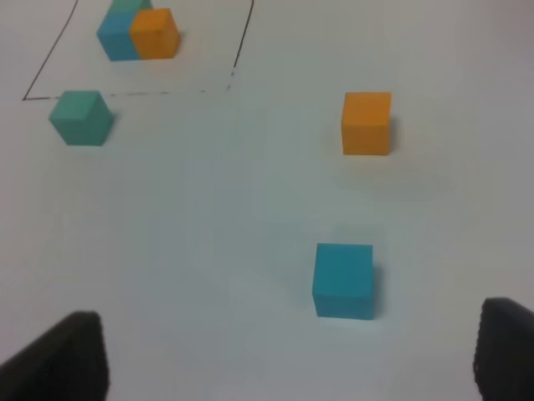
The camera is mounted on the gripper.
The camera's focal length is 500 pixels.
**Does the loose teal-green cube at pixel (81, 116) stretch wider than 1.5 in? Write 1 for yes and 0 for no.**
1

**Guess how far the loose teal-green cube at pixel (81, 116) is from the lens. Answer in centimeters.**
Depth: 51.1 cm.

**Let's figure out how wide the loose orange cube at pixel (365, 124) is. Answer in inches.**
Close to 1.6 in.

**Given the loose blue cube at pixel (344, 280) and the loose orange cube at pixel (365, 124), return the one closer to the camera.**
Pretty sure it's the loose blue cube.

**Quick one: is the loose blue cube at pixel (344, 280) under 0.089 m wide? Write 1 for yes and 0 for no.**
1

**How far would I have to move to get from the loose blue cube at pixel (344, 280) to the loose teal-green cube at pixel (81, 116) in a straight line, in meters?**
Approximately 0.321 m.

